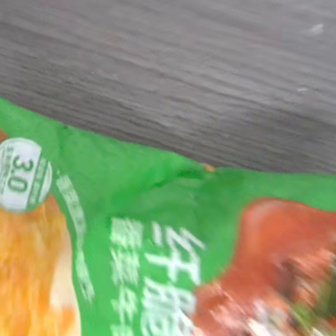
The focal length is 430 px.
[INFO] range to the snack seen at (100,248): 132mm
[INFO] the spot at pixel (158,170) z distance from camera: 150mm
[INFO] depth of the spot at pixel (117,271): 134mm
[INFO] the spot at pixel (156,314) depth value: 140mm
[INFO] sensor-to-spot at pixel (49,101) distance: 154mm
[INFO] distance from camera to the spot at pixel (3,138): 124mm
